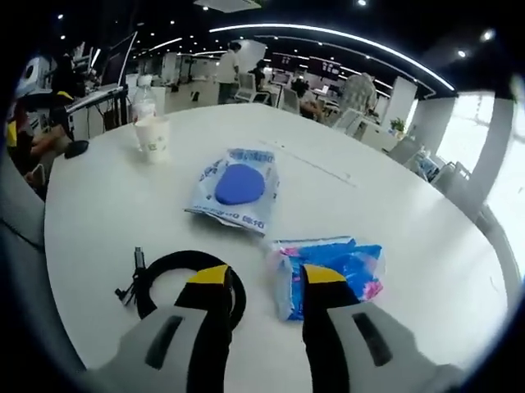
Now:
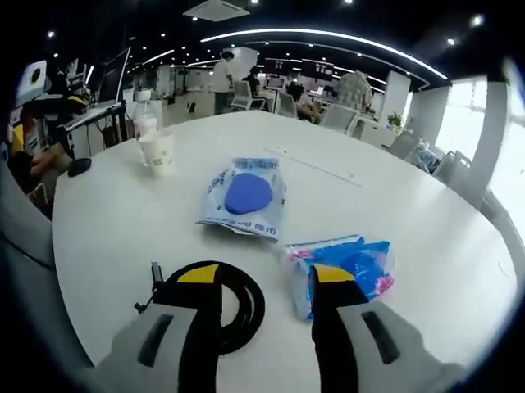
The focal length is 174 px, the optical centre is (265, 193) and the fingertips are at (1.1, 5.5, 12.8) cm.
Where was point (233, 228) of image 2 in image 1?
[221, 219]
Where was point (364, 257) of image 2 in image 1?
[353, 260]
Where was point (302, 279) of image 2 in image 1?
[285, 278]
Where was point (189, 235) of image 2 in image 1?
[177, 223]
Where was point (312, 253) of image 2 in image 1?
[299, 251]
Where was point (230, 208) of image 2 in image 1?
[221, 198]
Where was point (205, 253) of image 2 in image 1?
[192, 243]
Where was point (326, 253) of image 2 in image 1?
[314, 252]
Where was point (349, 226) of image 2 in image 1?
[341, 227]
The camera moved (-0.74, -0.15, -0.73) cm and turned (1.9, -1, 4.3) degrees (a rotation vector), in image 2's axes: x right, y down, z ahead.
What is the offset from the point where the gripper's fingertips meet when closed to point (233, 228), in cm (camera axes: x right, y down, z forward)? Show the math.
Match in image 1: (221, 219)
Lens distortion: small
Corrected for the turn = (221, 219) rotated by (-1.9, 1, -4.3) degrees = (226, 228)
Parallax in x = 226 − 233 = -7 px, too small to triangulate
Depth by eye ≈ 20.5 cm
Right of the camera ≈ -3.9 cm
Down from the camera ≈ 4.3 cm
Offset = (right, down, depth) − fingertips = (-3.9, 4.3, 20.5) − (1.1, 5.5, 12.8) = (-5.0, -1.2, 7.7) cm
Would the fingertips close on that exact spot? no
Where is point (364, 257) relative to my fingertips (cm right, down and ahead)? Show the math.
Match in image 1: (353, 260)
Lens distortion: too large to triangulate
Depth by eye ≈ 17.0 cm
Right of the camera ≈ 11.6 cm
Down from the camera ≈ 7.6 cm
Offset = (right, down, depth) − fingertips = (11.6, 7.6, 17.0) − (1.1, 5.5, 12.8) = (10.5, 2.1, 4.2) cm
Would the fingertips close on that exact spot? no
